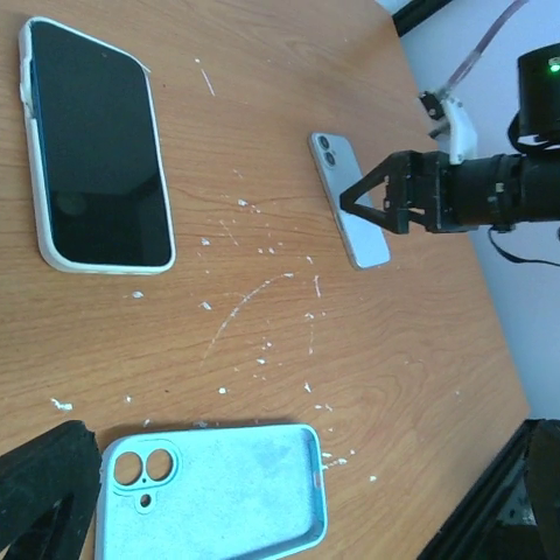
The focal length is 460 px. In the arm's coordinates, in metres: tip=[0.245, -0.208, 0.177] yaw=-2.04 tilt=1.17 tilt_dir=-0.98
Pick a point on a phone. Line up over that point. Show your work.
Phone: pixel (103, 215)
Where the gripper would land: (17, 487)
Offset right in the image: about 0.001 m
Offset up in the image: about 0.137 m
Image right, in the arm's axes = (cos(yaw), sin(yaw)) = (cos(-2.04), sin(-2.04)) = (-0.452, -0.892)
Image up, in the arm's axes = (-sin(yaw), cos(yaw)) = (0.892, -0.452)
Move = offset right * image right + offset up * image up = 0.001 * (-0.452, -0.892) + 0.137 * (0.892, -0.452) = (0.122, -0.063) m
New position = tip + move = (0.245, -0.208) + (0.122, -0.063) = (0.367, -0.271) m
Length of the move = sqrt(0.122^2 + (-0.063)^2) = 0.137 m
Lined up before the move (within 0.02 m)? 0.137 >= 0.02, so no
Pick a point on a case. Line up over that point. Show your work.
Case: pixel (240, 495)
Where the gripper would land: (17, 487)
Offset right in the image: about 0.122 m
Offset up in the image: about 0.002 m
Image right, in the arm's axes = (cos(yaw), sin(yaw)) = (cos(-2.04), sin(-2.04)) = (-0.452, -0.892)
Image up, in the arm's axes = (-sin(yaw), cos(yaw)) = (0.892, -0.452)
Move = offset right * image right + offset up * image up = 0.122 * (-0.452, -0.892) + 0.002 * (0.892, -0.452) = (-0.053, -0.110) m
New position = tip + move = (0.245, -0.208) + (-0.053, -0.110) = (0.192, -0.318) m
Length of the move = sqrt((-0.053)^2 + (-0.110)^2) = 0.122 m
Lined up before the move (within 0.02 m)? 0.122 >= 0.02, so no
